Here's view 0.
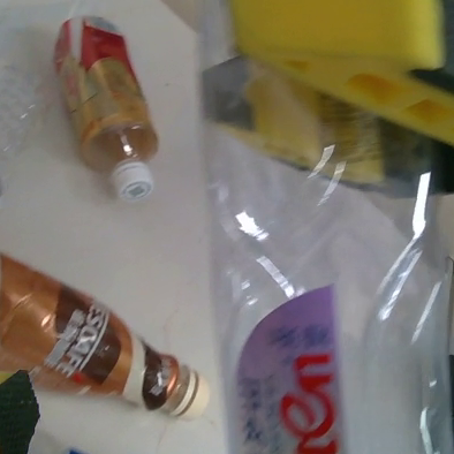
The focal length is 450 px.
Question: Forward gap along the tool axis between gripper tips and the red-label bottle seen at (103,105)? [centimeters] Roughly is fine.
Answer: Around 31 cm.

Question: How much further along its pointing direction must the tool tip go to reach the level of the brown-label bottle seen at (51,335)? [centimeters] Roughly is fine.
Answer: Around 12 cm.

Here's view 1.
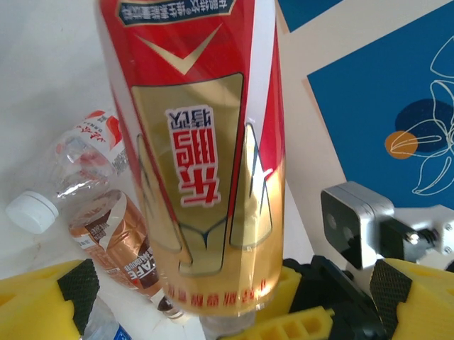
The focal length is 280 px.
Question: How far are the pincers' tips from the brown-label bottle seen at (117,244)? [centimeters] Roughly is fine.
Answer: Around 18 cm.

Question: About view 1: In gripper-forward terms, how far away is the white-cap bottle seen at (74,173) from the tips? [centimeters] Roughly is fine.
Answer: Around 14 cm.

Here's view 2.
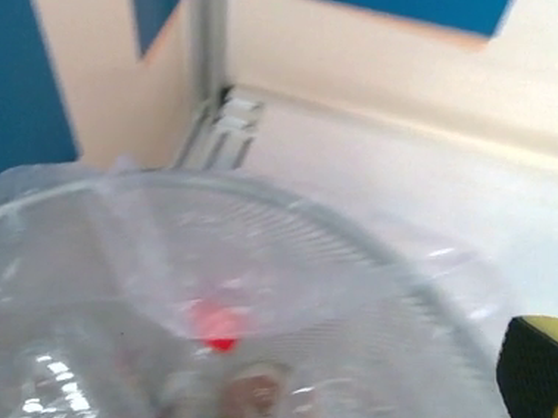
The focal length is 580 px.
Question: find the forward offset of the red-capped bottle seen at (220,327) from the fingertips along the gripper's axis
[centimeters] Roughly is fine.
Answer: Around 13 cm.

